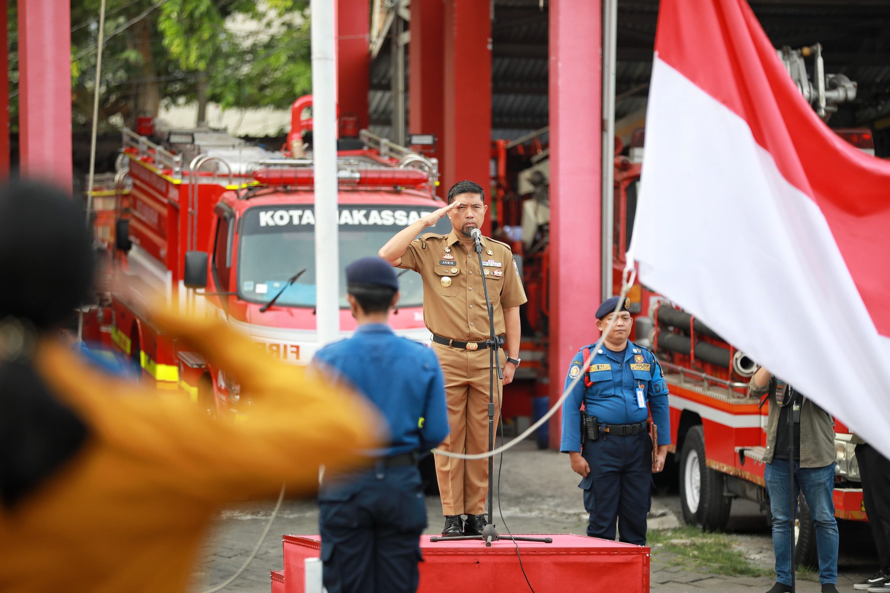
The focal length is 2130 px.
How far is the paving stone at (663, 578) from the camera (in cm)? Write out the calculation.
Edge pixels: (651, 576), (679, 576)
Physical size ≈ 20.6 cm
Apparent size = 679 − 651 = 28 px
Depth = focal length × physical size / apparent size = 2130 × 20.6 / 28 = 1567.1 cm
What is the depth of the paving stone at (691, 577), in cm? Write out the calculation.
Edge pixels: (672, 576), (712, 576)
Physical size ≈ 28.8 cm
Apparent size = 712 − 672 = 40 px
Depth = focal length × physical size / apparent size = 2130 × 28.8 / 40 = 1533.6 cm
